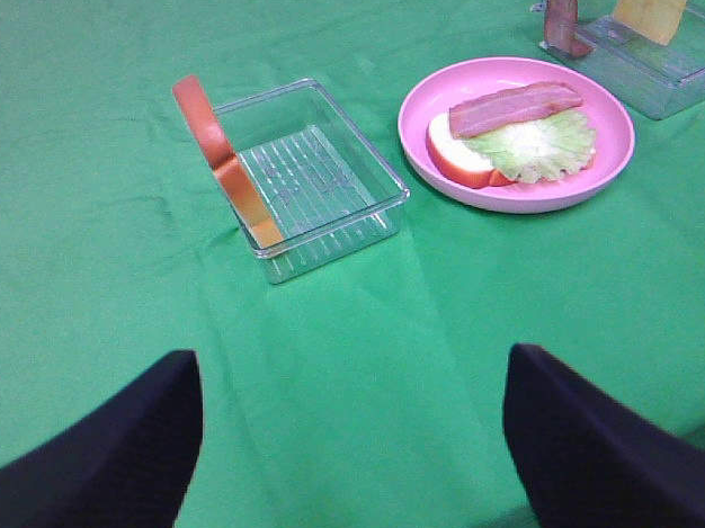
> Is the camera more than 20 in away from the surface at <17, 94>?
yes
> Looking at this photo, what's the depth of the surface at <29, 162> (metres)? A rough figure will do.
0.56 m
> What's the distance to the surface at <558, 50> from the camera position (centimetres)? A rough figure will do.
63 cm
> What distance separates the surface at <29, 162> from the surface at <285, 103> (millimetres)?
265 mm
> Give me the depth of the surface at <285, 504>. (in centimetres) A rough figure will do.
34 cm
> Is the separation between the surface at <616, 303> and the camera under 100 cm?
yes
